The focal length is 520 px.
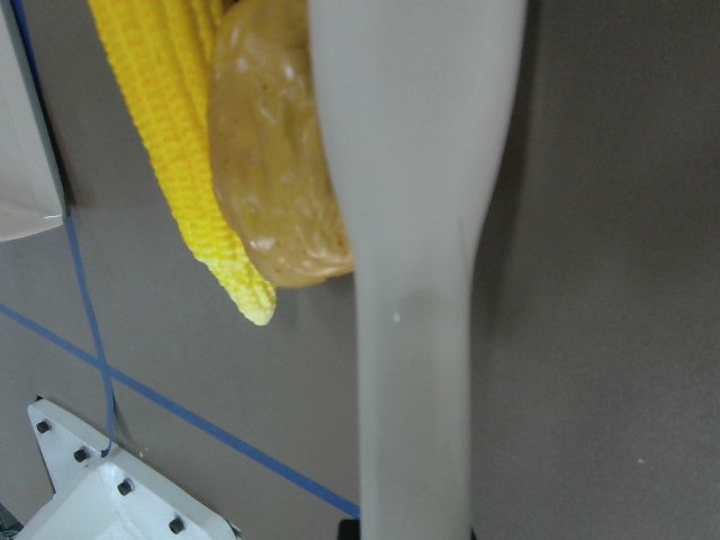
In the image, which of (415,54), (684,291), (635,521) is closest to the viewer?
(415,54)

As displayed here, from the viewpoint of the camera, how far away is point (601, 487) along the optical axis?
187 mm

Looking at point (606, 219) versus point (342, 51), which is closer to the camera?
point (342, 51)

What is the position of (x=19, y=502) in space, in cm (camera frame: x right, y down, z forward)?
(-45.8, 31.4, 69.2)

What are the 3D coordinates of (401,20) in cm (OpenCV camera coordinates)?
(0.8, -5.2, 10.9)

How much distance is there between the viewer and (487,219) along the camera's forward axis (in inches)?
6.88

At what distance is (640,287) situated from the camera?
0.155 metres

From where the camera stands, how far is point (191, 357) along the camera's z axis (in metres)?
0.314

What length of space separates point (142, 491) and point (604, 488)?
0.337m

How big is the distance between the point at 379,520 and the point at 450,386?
34mm

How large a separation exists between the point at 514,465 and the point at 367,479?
0.354 ft

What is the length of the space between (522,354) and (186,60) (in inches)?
5.93

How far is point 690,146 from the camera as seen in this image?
0.136 m

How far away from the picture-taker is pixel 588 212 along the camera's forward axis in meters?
0.156

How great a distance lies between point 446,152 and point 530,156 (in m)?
0.056

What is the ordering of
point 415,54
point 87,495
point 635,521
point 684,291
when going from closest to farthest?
point 415,54 < point 684,291 < point 635,521 < point 87,495

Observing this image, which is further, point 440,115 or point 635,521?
point 635,521

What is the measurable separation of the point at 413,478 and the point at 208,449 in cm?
26.3

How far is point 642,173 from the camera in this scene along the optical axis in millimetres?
144

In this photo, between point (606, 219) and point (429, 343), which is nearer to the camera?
point (429, 343)

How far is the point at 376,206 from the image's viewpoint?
117mm

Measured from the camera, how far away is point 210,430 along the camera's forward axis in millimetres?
331

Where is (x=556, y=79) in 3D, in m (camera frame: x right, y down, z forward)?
(0.056, -0.054, 0.148)
